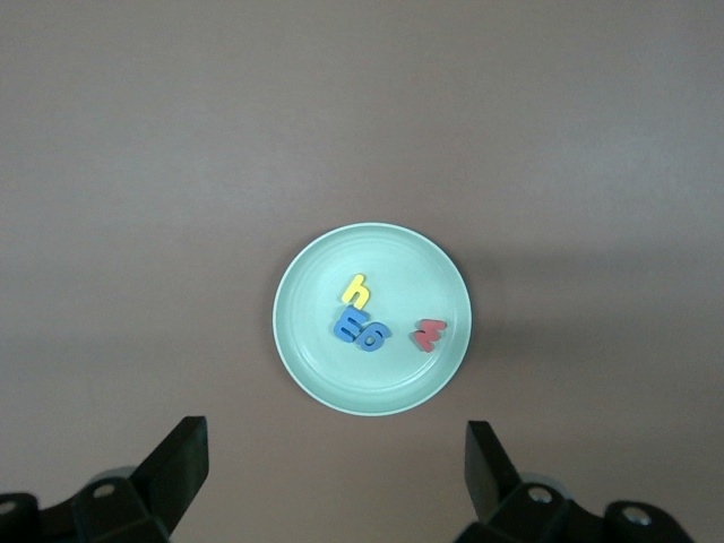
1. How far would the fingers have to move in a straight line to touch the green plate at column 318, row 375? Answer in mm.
Close to 310 mm.
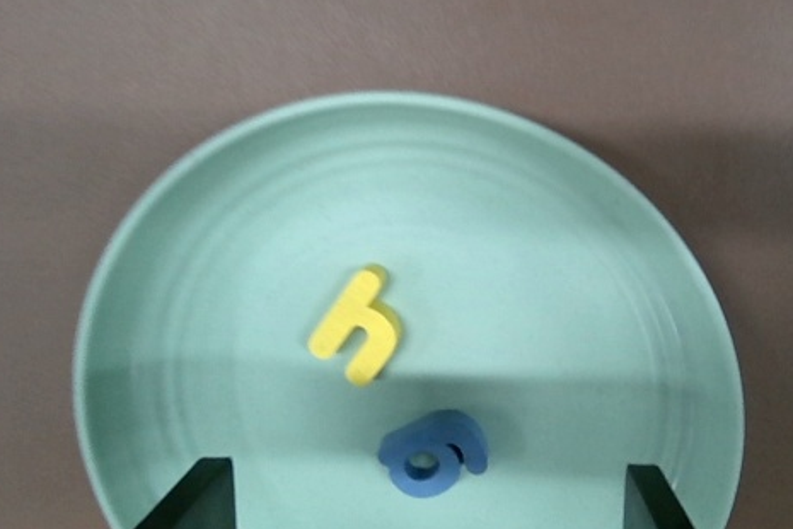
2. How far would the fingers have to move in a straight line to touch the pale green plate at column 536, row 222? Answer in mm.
Close to 83 mm.
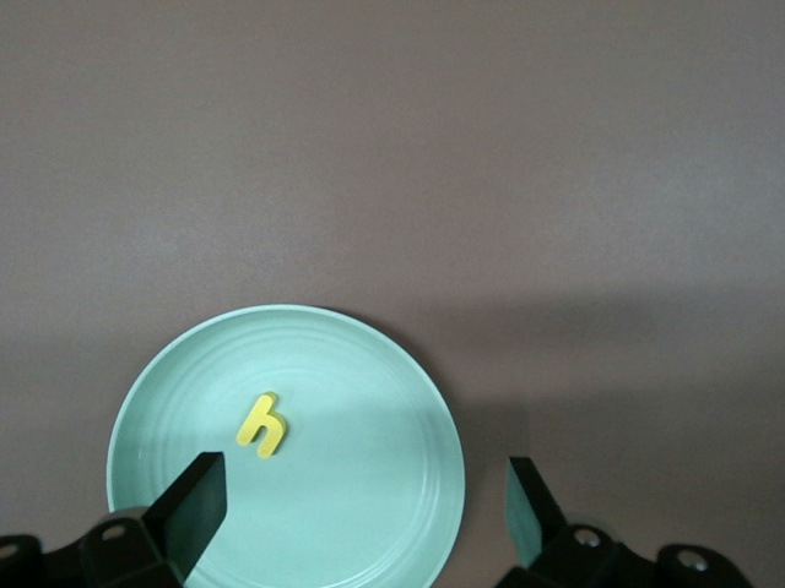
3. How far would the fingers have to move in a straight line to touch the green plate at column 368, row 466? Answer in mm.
Close to 127 mm.
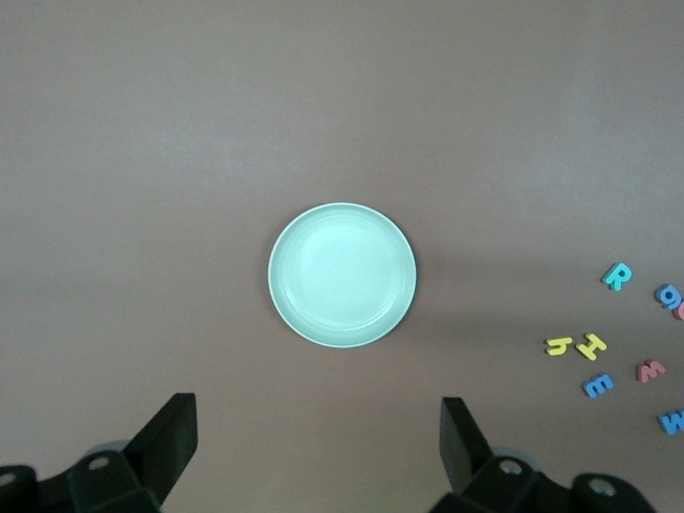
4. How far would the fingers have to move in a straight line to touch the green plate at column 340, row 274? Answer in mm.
Close to 420 mm.
